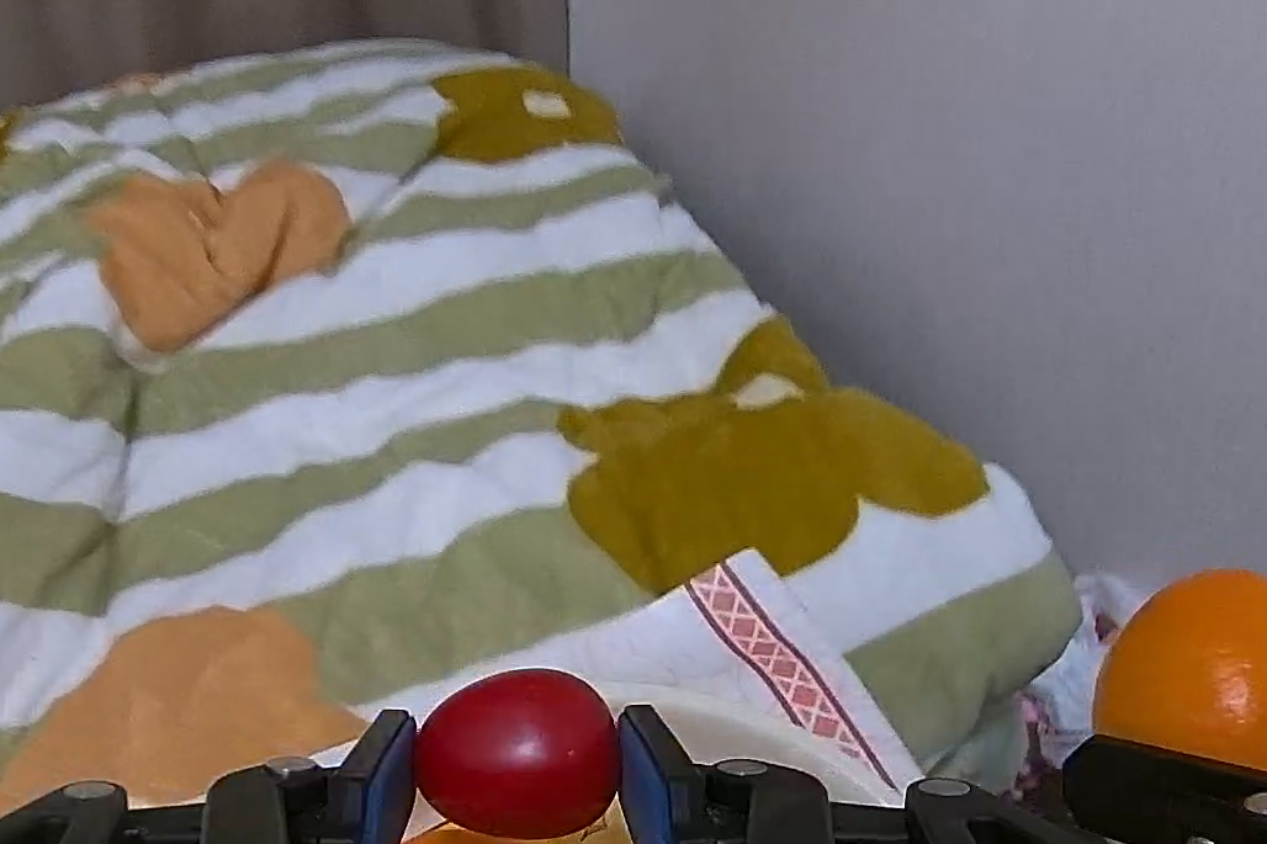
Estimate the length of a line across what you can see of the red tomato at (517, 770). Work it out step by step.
Actual size ≈ 2.7 cm
Endpoints: (517, 670), (517, 837)
Size in pixels = 837 − 670 = 167 px
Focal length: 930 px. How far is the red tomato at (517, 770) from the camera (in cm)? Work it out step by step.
Distance = focal length × actual size ÷ size in pixels = 930 × 2.7 ÷ 167 = 15.0 cm
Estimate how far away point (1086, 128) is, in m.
0.52
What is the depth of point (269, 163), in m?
0.76
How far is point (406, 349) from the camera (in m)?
0.65
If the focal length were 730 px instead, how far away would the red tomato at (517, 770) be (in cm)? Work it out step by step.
Distance = focal length × actual size ÷ size in pixels = 730 × 2.7 ÷ 167 = 11.8 cm
